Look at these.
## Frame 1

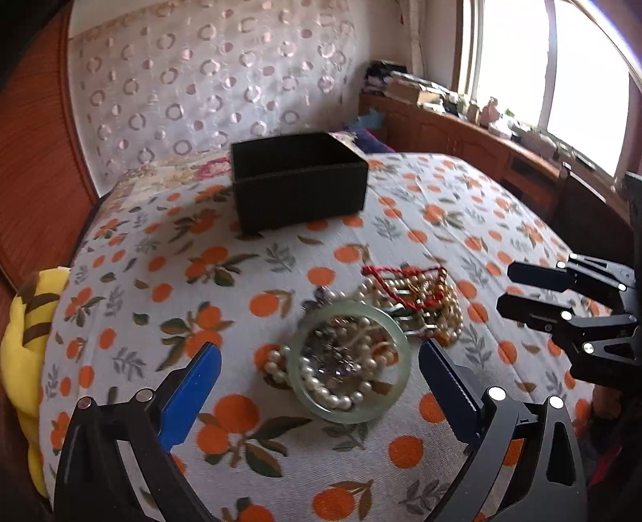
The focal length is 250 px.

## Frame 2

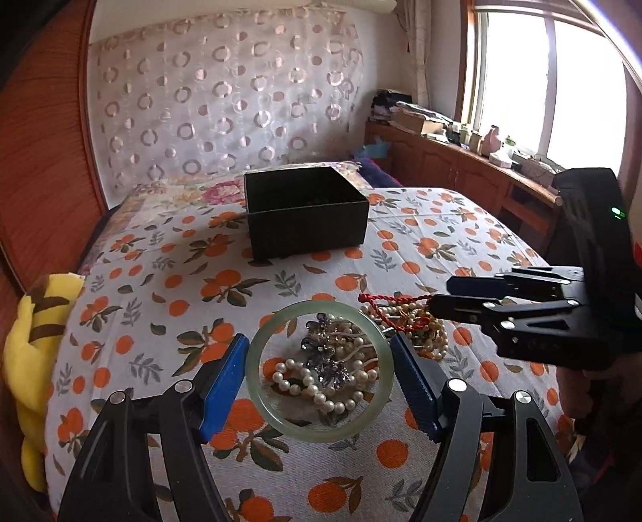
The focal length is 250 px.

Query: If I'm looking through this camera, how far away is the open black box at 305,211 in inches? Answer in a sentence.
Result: From the lens, the open black box at 305,211 is about 9.2 in away.
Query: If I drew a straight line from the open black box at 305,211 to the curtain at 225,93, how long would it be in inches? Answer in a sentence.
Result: The distance separating the open black box at 305,211 and the curtain at 225,93 is roughly 77.8 in.
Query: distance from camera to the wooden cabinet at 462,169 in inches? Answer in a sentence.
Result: The camera is separated from the wooden cabinet at 462,169 by 49.6 in.
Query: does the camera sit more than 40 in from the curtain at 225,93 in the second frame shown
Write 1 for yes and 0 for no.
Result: 1
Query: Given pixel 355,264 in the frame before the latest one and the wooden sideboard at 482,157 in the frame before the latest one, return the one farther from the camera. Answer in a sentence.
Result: As for pixel 355,264 in the frame before the latest one and the wooden sideboard at 482,157 in the frame before the latest one, the farther away is the wooden sideboard at 482,157 in the frame before the latest one.
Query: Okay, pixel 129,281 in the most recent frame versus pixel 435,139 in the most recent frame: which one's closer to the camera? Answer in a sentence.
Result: Between pixel 129,281 in the most recent frame and pixel 435,139 in the most recent frame, the one more in the foreground is pixel 129,281 in the most recent frame.
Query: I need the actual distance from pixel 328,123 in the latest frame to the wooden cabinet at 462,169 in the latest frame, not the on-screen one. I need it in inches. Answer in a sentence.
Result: Going straight from pixel 328,123 in the latest frame to the wooden cabinet at 462,169 in the latest frame covers 48.9 in.
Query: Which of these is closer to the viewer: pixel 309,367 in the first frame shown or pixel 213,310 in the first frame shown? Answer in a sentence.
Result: Looking at pixel 309,367 in the first frame shown and pixel 213,310 in the first frame shown, what sits nearer the lens is pixel 309,367 in the first frame shown.
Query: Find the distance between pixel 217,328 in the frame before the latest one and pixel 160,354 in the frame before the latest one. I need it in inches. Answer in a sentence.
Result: The direct distance between pixel 217,328 in the frame before the latest one and pixel 160,354 in the frame before the latest one works out to 1.9 in.
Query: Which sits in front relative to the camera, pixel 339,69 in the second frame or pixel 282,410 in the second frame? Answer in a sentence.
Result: Of pixel 339,69 in the second frame and pixel 282,410 in the second frame, the lower depth value goes to pixel 282,410 in the second frame.
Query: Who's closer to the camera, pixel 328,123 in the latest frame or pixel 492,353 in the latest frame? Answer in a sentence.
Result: Looking at pixel 328,123 in the latest frame and pixel 492,353 in the latest frame, the camera sits closer to pixel 492,353 in the latest frame.
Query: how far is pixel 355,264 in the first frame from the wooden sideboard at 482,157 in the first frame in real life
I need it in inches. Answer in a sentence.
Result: The Euclidean distance from the wooden sideboard at 482,157 in the first frame to pixel 355,264 in the first frame measures 55.4 in.
